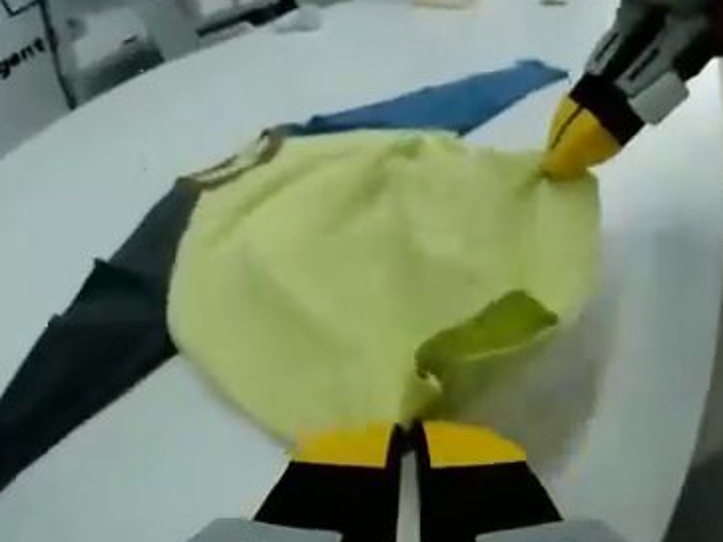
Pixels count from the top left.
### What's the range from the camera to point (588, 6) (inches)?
Point (588, 6) sits about 39.6 inches away.

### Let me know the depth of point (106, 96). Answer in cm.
Its depth is about 80.6 centimetres.

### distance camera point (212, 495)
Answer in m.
The camera is 0.195 metres from point (212, 495).

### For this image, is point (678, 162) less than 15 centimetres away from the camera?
nope

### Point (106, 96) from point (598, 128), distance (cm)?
I'd say 101.3 centimetres.

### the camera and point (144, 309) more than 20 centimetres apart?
yep

